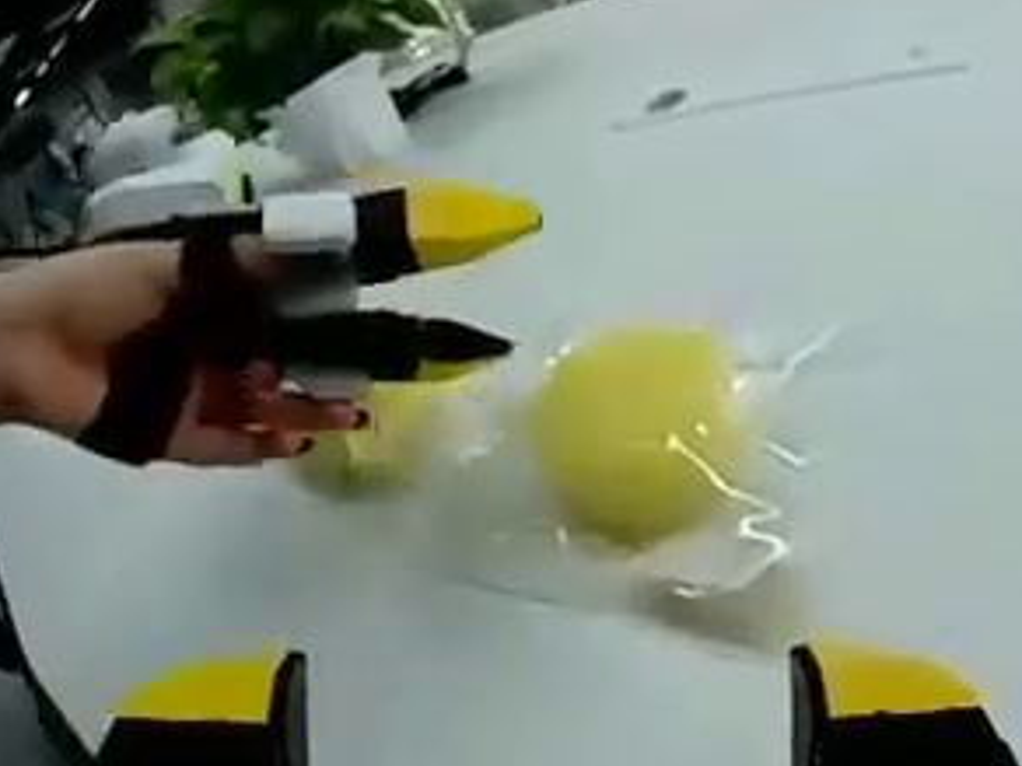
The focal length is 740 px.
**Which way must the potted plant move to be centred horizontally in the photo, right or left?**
right

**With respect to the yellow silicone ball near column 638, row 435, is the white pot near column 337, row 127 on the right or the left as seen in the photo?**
left

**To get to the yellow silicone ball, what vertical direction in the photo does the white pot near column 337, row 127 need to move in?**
down

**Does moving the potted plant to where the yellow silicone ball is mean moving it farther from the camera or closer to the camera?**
closer

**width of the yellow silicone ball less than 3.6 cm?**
no

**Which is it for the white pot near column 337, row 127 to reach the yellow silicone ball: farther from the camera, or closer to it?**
closer

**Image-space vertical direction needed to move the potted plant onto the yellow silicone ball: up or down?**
down

